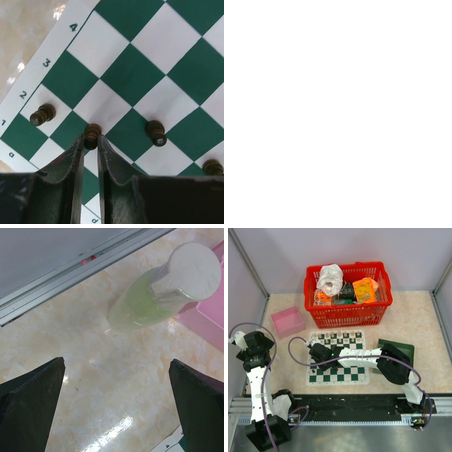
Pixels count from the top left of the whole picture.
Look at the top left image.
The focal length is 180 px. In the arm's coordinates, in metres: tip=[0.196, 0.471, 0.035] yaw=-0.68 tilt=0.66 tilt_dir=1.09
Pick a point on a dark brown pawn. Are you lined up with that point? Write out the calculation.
Dark brown pawn: pixel (93, 131)
Where the gripper would land if it went straight down: (91, 138)
Error right in the picture ≈ 0.000 m
Error up in the picture ≈ 0.001 m
Picture right, in the arm's axes = (cos(yaw), sin(yaw)) = (cos(-0.68), sin(-0.68)) = (0.778, -0.629)
Picture up, in the arm's axes = (-sin(yaw), cos(yaw)) = (0.629, 0.778)
Move = error right · picture right + error up · picture up = 0.000 · (0.778, -0.629) + 0.001 · (0.629, 0.778) = (0.001, 0.001) m
New position = tip + move = (0.196, 0.471) + (0.001, 0.001) = (0.197, 0.472) m
Distance to move = √(0.001² + 0.001²) = 0.001 m
Lined up (within 0.02 m)? 0.001 < 0.02, so yes
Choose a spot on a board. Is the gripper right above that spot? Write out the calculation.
Board: pixel (133, 74)
Where the gripper would land if it went straight down: (91, 138)
Error right in the picture ≈ 0.032 m
Error up in the picture ≈ 0.051 m
Picture right, in the arm's axes = (cos(yaw), sin(yaw)) = (cos(-0.68), sin(-0.68)) = (0.778, -0.629)
Picture up, in the arm's axes = (-sin(yaw), cos(yaw)) = (0.629, 0.778)
Move = error right · picture right + error up · picture up = 0.032 · (0.778, -0.629) + 0.051 · (0.629, 0.778) = (0.057, 0.020) m
New position = tip + move = (0.196, 0.471) + (0.057, 0.020) = (0.253, 0.491) m
Distance to move = √(0.057² + 0.020²) = 0.060 m
Lined up (within 0.02 m)? 0.060 ≥ 0.02, so no
